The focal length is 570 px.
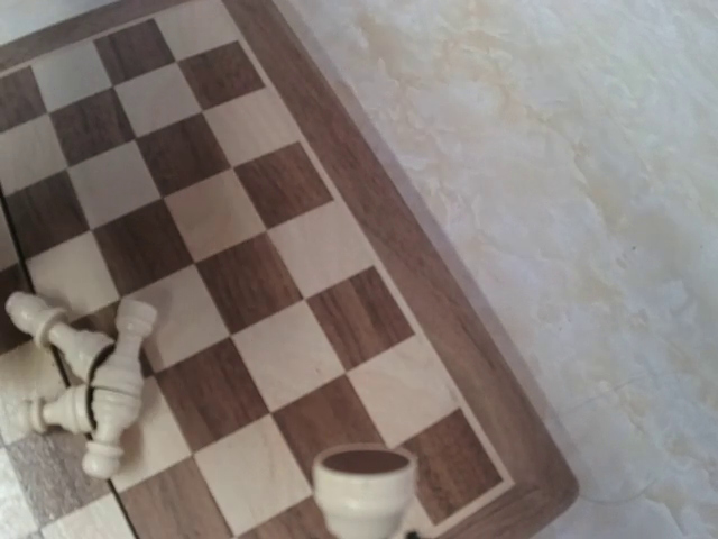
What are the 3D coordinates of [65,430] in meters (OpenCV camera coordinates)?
(-0.098, 0.055, 0.179)

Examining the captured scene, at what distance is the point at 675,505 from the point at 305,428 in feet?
0.551

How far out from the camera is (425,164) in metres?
0.264

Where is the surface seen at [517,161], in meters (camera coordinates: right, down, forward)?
(0.080, -0.053, 0.272)

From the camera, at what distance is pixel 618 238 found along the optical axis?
0.866ft

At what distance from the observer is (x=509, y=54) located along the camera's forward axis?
298 millimetres

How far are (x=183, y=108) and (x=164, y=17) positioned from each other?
55 mm

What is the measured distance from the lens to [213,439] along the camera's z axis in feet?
0.608

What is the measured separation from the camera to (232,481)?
18.1cm

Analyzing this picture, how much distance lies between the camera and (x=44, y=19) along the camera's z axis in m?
0.269

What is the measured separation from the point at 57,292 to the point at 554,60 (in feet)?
0.903

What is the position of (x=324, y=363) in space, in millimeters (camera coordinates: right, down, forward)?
(-10, 33, 200)

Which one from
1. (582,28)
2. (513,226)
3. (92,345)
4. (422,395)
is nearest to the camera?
(92,345)

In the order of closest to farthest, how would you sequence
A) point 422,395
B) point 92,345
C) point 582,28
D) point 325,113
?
1. point 92,345
2. point 422,395
3. point 325,113
4. point 582,28

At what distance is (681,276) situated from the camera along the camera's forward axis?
0.858ft

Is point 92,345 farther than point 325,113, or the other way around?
point 325,113

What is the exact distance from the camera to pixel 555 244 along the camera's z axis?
25.8 centimetres

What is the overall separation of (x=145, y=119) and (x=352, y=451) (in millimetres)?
183

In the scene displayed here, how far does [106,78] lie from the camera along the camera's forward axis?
0.757ft

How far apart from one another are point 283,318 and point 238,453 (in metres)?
0.050

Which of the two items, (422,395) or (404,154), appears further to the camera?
(404,154)

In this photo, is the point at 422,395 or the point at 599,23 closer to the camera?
the point at 422,395

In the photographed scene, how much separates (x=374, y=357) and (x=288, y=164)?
8.4 cm
